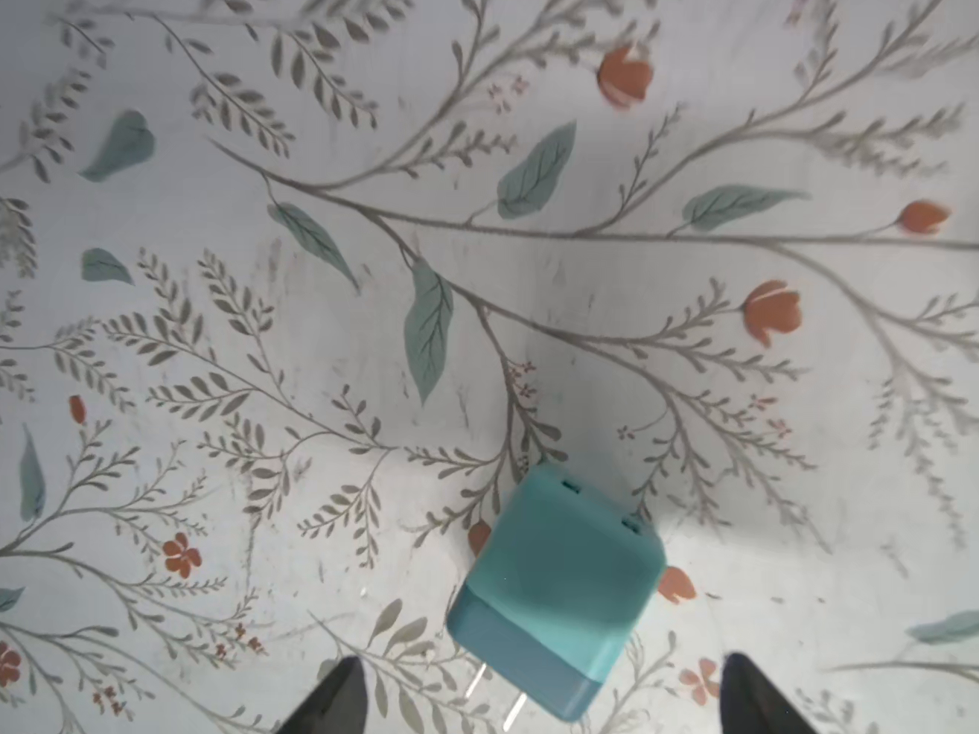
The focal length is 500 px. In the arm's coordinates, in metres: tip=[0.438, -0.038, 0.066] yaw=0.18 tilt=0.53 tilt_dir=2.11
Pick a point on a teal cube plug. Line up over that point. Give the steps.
Teal cube plug: pixel (556, 590)
Spot straight below the gripper: (558, 629)
Error right in the image: about -0.001 m
Error up in the image: about 0.008 m
Image right, in the arm's axes = (cos(yaw), sin(yaw)) = (cos(0.18), sin(0.18)) = (0.984, 0.179)
Image up, in the arm's axes = (-sin(yaw), cos(yaw)) = (-0.179, 0.984)
Move = error right * image right + error up * image up = -0.001 * (0.984, 0.179) + 0.008 * (-0.179, 0.984) = (-0.002, 0.008) m
New position = tip + move = (0.438, -0.038) + (-0.002, 0.008) = (0.436, -0.030) m
Distance to move = sqrt((-0.002)^2 + 0.008^2) = 0.008 m
Lined up before moving (within 0.02 m)? 0.008 < 0.02, so yes
